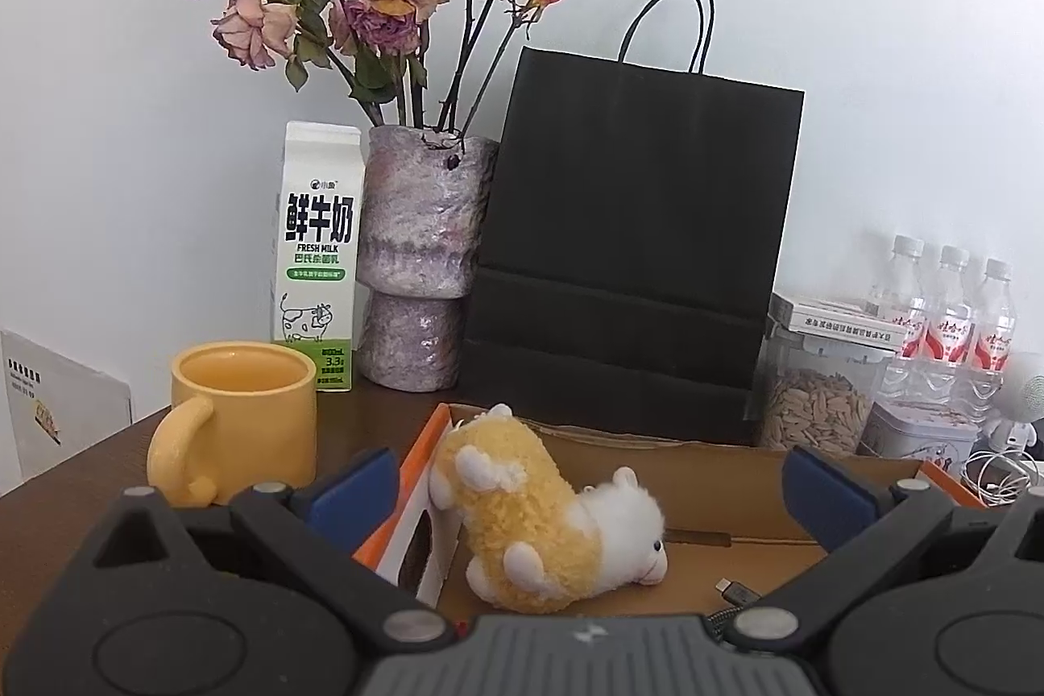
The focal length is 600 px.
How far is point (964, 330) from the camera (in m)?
0.558
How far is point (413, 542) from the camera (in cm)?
24.2
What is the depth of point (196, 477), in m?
0.274
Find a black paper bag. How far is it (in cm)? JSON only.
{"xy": [636, 224], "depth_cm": 50.6}
